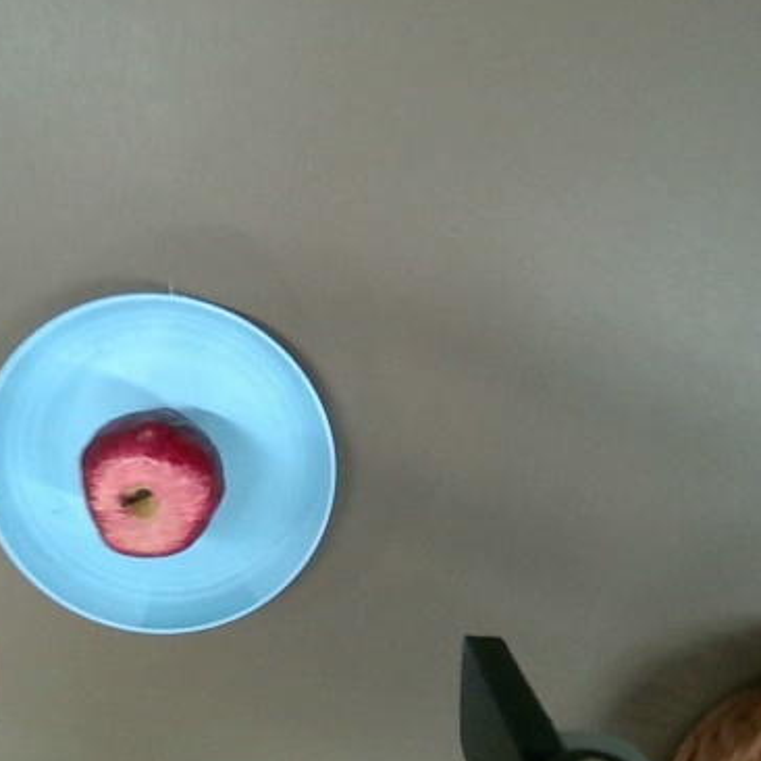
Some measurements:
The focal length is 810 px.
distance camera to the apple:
38.3 cm
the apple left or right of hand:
Left
